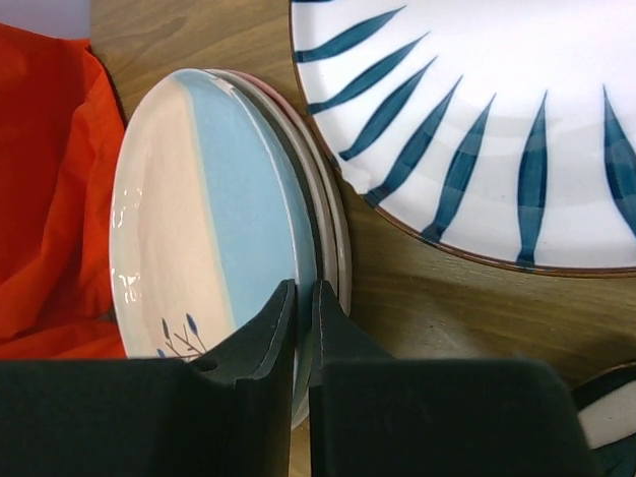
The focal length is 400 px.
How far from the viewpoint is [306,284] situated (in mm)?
147

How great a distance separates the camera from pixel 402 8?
144mm

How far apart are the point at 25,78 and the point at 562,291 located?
15.69 inches

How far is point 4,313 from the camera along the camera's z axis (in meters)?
0.265

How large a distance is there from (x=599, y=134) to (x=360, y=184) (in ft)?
0.249

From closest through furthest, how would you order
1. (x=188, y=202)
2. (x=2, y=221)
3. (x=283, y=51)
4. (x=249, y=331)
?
1. (x=249, y=331)
2. (x=283, y=51)
3. (x=188, y=202)
4. (x=2, y=221)

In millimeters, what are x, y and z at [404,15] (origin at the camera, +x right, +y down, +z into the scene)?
(32, -81, 144)

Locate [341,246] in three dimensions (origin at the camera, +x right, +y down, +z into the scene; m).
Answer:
(0.010, 0.003, 0.163)

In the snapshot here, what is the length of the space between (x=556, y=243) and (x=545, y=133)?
3.3 cm

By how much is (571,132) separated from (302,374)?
11.4 cm

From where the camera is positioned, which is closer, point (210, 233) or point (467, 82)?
point (467, 82)

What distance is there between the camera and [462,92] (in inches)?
5.22

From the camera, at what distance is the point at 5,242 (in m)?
0.288

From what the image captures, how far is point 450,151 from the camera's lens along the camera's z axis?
0.136m

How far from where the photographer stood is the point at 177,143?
0.229m

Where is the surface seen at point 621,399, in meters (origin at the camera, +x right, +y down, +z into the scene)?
(0.079, 0.042, 0.102)

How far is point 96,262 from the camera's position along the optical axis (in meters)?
0.314

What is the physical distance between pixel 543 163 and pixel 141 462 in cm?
12.5

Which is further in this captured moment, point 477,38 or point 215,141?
point 215,141

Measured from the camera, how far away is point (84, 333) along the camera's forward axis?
0.982 ft

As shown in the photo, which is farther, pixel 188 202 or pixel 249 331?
pixel 188 202

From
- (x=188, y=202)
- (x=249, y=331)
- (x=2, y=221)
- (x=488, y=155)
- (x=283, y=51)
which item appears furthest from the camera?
(x=2, y=221)

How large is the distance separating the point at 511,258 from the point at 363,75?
0.090m
